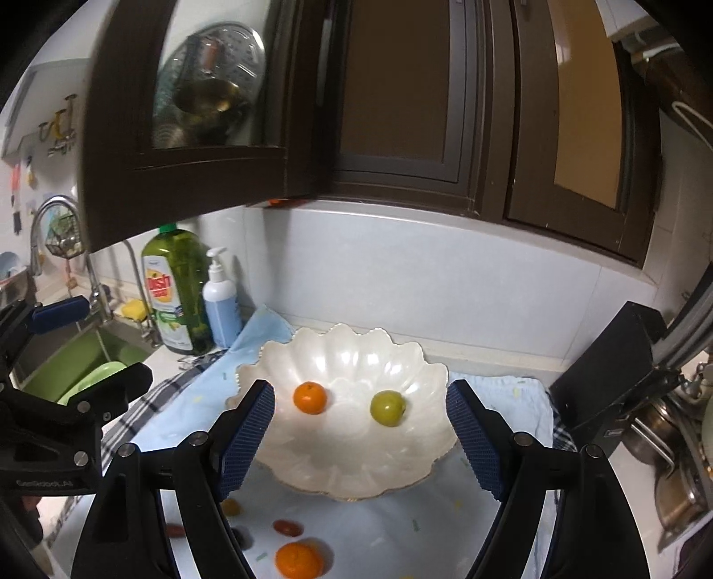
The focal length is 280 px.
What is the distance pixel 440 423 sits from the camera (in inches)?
11.88

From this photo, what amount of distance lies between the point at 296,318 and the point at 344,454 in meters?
0.256

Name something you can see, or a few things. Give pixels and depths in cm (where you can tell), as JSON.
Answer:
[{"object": "sink", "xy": [85, 352]}, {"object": "green fruit", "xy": [387, 408], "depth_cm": 32.3}, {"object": "blue pump bottle", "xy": [221, 307], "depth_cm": 41.2}]

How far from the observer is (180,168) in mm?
199

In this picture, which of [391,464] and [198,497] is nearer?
[198,497]

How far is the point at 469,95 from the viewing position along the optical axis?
35.9 centimetres

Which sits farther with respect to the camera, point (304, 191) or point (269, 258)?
point (269, 258)

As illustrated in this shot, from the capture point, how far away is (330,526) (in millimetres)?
216

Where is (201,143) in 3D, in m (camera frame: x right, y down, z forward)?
(-0.237, -0.244, 0.307)

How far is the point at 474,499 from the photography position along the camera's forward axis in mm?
243

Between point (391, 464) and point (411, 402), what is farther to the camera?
point (411, 402)

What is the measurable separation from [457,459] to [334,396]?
194mm

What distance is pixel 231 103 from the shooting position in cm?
28.2

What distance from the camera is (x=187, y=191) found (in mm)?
217

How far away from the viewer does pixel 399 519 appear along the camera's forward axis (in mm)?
227

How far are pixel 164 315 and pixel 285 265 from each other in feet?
0.781

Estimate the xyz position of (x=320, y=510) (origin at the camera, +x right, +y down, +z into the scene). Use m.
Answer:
(-0.042, 0.218, 0.232)

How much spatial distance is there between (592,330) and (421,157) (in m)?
0.446
